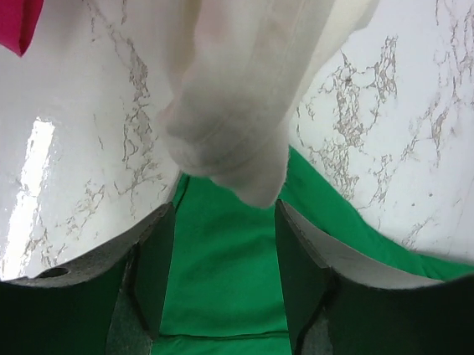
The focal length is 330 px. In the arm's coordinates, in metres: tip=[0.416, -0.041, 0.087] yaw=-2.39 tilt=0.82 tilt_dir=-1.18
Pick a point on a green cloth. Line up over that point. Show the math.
Green cloth: pixel (224, 323)
Spot straight below the gripper: (185, 185)
Error right in the image ≈ 0.029 m
Error up in the image ≈ -0.107 m
Image right, in the arm's axes = (cos(yaw), sin(yaw)) = (cos(-2.39), sin(-2.39)) = (-0.731, -0.683)
Image up, in the arm's axes = (-sin(yaw), cos(yaw)) = (0.683, -0.731)
Move = error right × image right + error up × image up = 0.029 × (-0.731, -0.683) + (-0.107) × (0.683, -0.731) = (-0.094, 0.058) m
Goal = tip + move = (0.416, -0.041) + (-0.094, 0.058) = (0.322, 0.017) m
Length of the move = √((-0.094)² + 0.058²) = 0.110 m
Lined up to begin with (within 0.02 m)? 0.110 ≥ 0.02, so no
